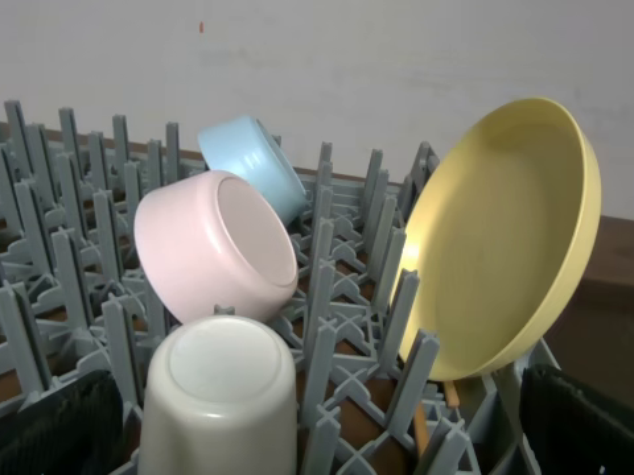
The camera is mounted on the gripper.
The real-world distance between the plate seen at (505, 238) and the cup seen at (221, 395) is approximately 19.9 cm.
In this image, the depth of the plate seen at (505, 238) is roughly 26.9 cm.
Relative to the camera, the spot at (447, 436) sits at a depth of 17.7 cm.
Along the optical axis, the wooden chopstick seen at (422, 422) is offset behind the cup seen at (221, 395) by 10.6 cm.
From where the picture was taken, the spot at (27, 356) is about 23.1 cm away.
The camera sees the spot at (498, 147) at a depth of 30.2 cm.
